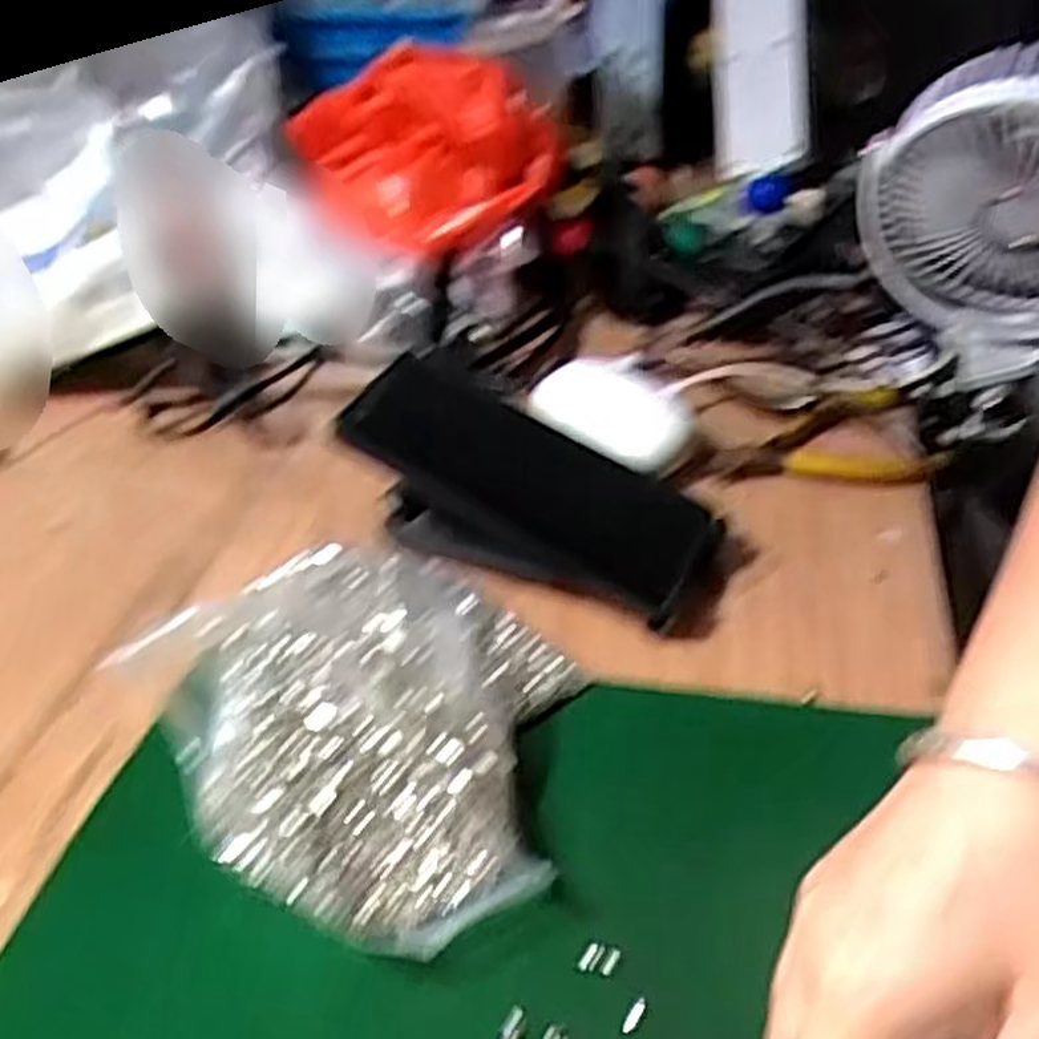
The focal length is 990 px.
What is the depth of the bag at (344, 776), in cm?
36.3
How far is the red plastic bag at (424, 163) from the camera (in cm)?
66.0
